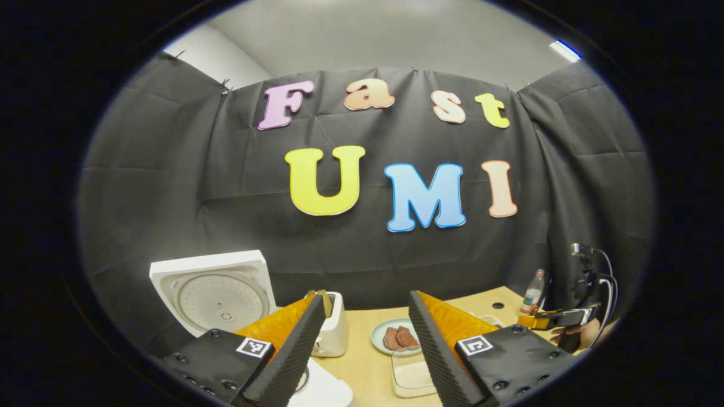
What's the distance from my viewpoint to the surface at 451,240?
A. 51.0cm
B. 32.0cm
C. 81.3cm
C
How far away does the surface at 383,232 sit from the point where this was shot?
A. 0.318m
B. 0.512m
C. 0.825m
C
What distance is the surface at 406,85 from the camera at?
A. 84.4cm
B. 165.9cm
A
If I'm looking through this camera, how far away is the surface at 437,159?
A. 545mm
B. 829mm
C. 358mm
B
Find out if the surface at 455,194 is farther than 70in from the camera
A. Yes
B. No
B
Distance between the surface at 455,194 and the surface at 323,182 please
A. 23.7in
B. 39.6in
A
